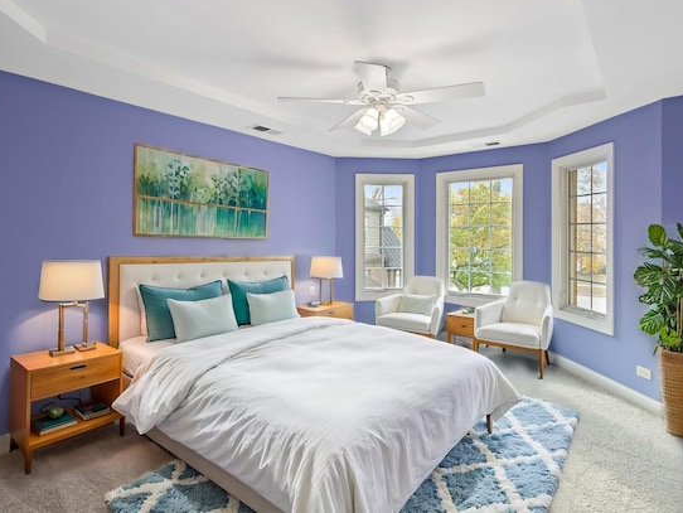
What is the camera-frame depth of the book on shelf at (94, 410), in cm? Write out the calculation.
Edges: (75, 413), (110, 408)
Physical size across the view ≈ 23.9 cm
Size in pixels = √((110 − 75)² + (413 − 408)²) = 35 px
Focal length ≈ 400 px
Distance from the camera = focal length × physical size / size in pixels = 400 × 23.9 / 35 = 273.1 cm
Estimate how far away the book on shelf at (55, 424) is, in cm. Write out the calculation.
Edges: (33, 429), (74, 416)
Physical size across the view ≈ 26.8 cm
Size in pixels = √((74 − 33)² + (429 − 416)²) = 43 px
Distance from the camera = focal length × physical size / size in pixels = 400 × 26.8 / 43 = 249.3 cm
